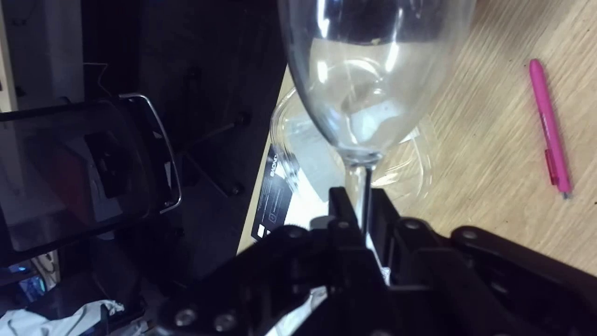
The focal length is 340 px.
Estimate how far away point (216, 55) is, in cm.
204.5
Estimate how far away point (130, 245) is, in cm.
272.1
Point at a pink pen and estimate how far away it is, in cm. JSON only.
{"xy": [554, 153], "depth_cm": 35.2}
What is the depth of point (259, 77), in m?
1.869
